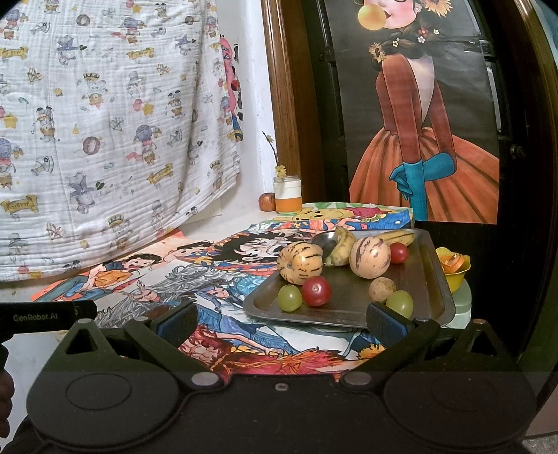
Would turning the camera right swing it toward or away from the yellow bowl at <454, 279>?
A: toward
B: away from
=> A: toward
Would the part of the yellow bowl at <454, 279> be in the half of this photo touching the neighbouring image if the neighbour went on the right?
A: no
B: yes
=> B: yes
